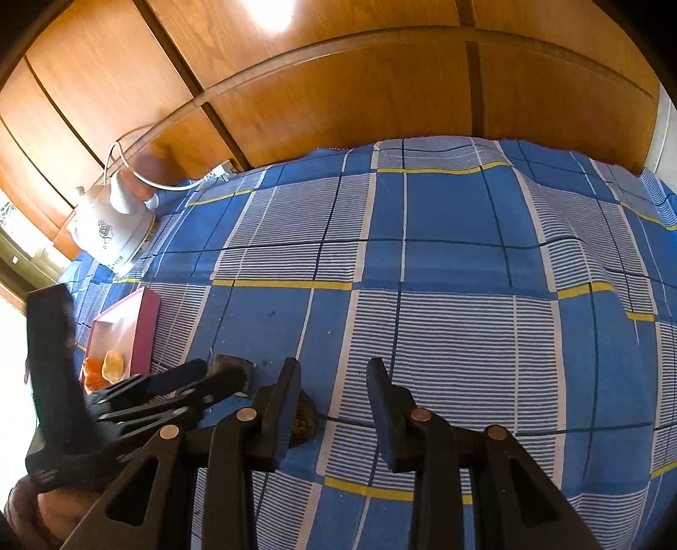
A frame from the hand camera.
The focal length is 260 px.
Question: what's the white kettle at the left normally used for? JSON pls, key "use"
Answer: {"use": "boiling water"}

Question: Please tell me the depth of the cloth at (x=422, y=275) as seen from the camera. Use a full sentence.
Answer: From the look of it, the cloth at (x=422, y=275) is 206 mm from the camera.

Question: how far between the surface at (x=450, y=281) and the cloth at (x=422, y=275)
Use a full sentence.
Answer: The surface at (x=450, y=281) and the cloth at (x=422, y=275) sit about 24 mm from each other.

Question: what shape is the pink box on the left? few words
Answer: Rectangular, open-topped

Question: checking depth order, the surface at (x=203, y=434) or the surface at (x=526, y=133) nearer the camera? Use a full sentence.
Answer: Comparing how far the surface at (x=203, y=434) and the surface at (x=526, y=133) are from the camera, the nearer is the surface at (x=203, y=434).

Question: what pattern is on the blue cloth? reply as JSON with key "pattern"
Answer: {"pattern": "plaid with stripes"}

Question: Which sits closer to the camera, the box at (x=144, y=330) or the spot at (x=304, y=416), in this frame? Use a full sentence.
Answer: The box at (x=144, y=330) and the spot at (x=304, y=416) differ in depth, and the closer of them is the spot at (x=304, y=416).

